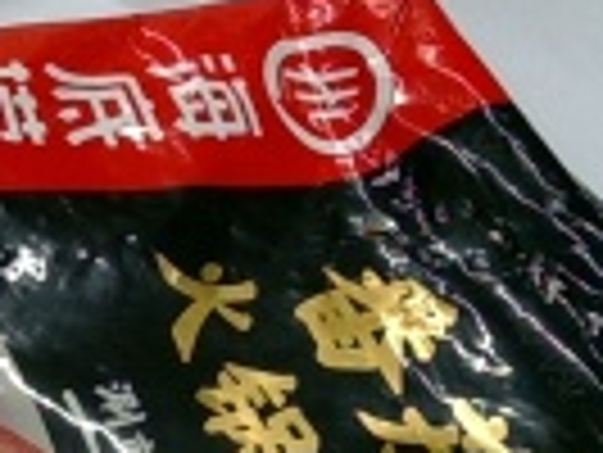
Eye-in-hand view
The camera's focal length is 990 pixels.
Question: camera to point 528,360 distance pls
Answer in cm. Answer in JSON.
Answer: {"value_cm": 16.0}

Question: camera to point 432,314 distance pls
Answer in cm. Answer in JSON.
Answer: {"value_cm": 16.5}

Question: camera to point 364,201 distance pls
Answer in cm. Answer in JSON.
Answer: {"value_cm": 17.6}

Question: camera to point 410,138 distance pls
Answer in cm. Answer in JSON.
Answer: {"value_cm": 18.2}

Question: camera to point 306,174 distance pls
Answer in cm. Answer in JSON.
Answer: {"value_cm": 17.6}

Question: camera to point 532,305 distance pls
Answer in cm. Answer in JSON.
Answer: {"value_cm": 16.6}

